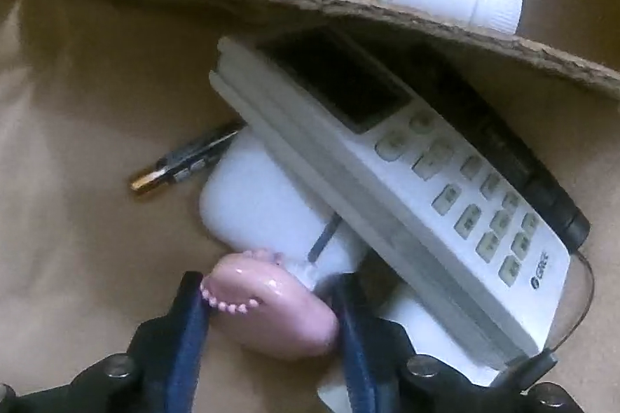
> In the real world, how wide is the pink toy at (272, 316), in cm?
3.3 centimetres.
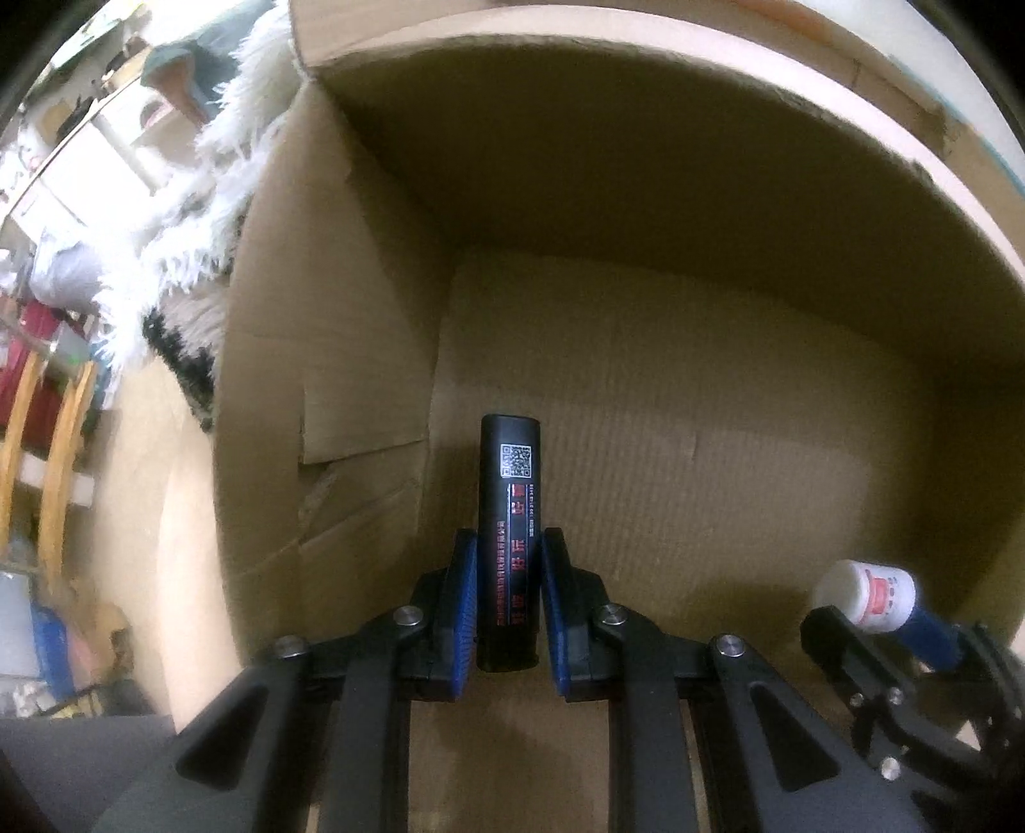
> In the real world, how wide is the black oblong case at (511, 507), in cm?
1.9 centimetres.
